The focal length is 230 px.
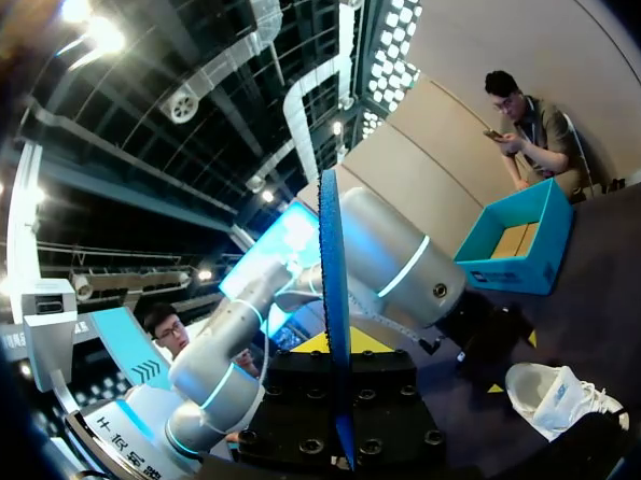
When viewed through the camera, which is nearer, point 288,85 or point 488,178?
point 488,178

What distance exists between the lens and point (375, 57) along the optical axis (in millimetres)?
4473

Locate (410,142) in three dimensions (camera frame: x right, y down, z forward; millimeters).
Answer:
(1009, -1128, 2280)

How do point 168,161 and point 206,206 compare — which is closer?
point 168,161

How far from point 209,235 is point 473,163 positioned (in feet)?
24.006

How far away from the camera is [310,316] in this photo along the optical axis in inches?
88.26

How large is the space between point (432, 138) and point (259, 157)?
16.928 ft

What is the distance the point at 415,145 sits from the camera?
2.273 meters

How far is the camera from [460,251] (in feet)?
2.292

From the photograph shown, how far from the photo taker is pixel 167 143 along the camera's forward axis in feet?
12.511

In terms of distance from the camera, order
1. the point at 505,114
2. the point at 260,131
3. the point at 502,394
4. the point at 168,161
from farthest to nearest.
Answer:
the point at 260,131
the point at 168,161
the point at 505,114
the point at 502,394

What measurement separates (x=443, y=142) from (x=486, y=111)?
3.024 feet

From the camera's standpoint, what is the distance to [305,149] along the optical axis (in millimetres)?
6488

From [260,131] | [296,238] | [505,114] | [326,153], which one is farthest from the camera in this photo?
[326,153]

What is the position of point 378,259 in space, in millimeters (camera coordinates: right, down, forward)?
(63, 22, 240)

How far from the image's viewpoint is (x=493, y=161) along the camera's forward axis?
6.502 ft

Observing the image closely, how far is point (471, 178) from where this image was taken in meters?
2.137

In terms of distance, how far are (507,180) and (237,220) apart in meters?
7.248

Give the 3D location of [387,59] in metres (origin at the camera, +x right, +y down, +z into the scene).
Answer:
(1.554, -4.650, 4.263)

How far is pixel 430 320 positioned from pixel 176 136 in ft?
17.970

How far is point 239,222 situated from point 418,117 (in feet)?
20.823

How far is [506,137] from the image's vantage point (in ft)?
2.400

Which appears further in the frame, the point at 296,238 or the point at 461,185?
the point at 461,185
